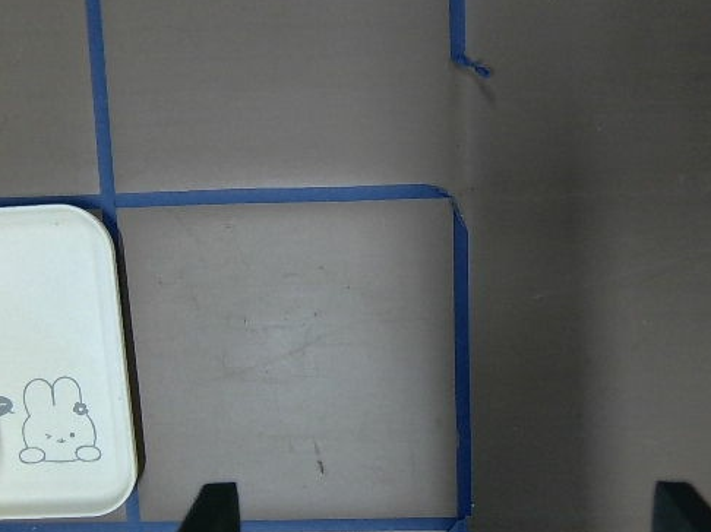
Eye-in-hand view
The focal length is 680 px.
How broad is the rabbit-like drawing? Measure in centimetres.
It measures about 4.7 centimeters.

